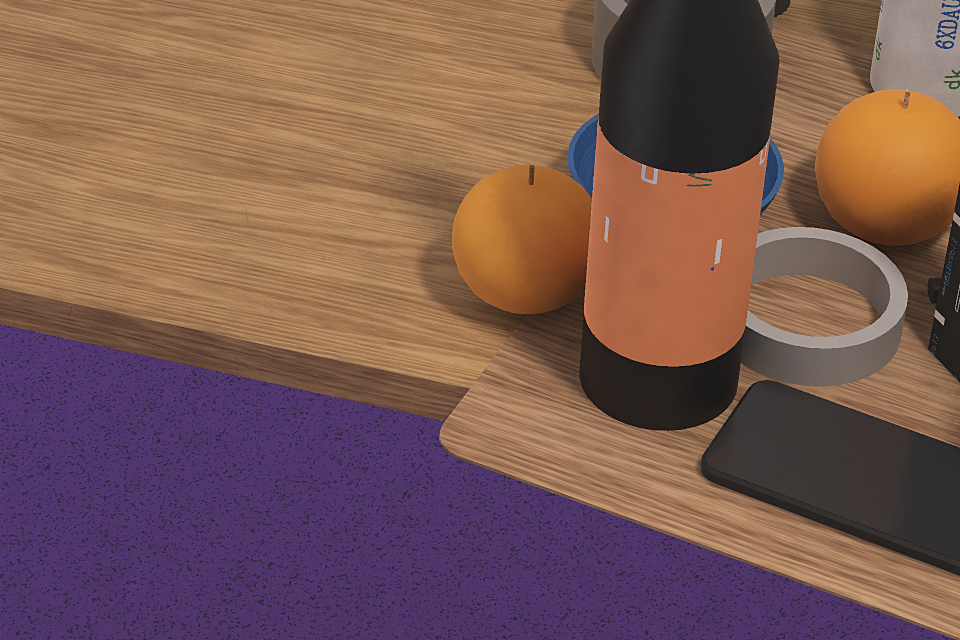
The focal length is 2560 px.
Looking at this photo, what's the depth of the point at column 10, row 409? 2.47 metres
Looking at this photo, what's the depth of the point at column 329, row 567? 2.32 metres
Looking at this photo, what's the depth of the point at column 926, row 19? 1.35 metres
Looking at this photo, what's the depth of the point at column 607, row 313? 1.17 metres
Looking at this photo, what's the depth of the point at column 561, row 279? 1.22 metres
